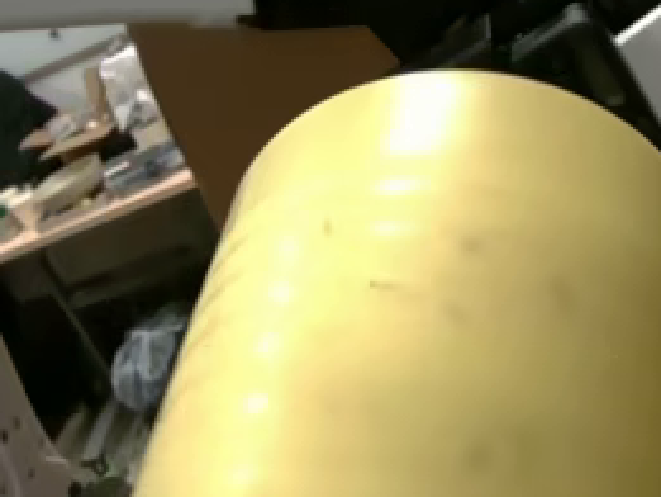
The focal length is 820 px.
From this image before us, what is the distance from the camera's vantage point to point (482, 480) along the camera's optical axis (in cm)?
7.0

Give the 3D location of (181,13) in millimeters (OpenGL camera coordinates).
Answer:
(-46, 73, -260)

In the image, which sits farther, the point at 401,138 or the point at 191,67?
the point at 191,67

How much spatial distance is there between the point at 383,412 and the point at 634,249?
3.4cm

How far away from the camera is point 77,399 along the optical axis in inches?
103.06

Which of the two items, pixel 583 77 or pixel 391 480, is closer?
pixel 391 480

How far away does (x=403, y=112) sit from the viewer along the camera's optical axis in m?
0.095

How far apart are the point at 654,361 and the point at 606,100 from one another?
89 millimetres

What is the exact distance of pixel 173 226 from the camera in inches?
94.38

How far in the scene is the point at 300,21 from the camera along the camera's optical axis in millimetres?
246

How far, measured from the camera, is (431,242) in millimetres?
83

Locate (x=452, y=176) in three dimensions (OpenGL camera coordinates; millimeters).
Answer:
(13, 8, -87)

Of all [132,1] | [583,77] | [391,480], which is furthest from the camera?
[132,1]

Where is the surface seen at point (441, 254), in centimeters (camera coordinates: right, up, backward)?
(1.1, -0.1, -8.1)

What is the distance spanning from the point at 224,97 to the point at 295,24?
2.126ft

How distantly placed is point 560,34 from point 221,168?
30.77 inches

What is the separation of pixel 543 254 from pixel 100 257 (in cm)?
244.8

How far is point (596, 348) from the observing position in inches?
3.07

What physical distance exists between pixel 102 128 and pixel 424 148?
2265 millimetres

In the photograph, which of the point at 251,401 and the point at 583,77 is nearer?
the point at 251,401

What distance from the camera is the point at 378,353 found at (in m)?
0.077

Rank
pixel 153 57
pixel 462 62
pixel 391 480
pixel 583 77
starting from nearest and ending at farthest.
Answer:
pixel 391 480 < pixel 583 77 < pixel 462 62 < pixel 153 57

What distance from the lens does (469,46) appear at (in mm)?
188
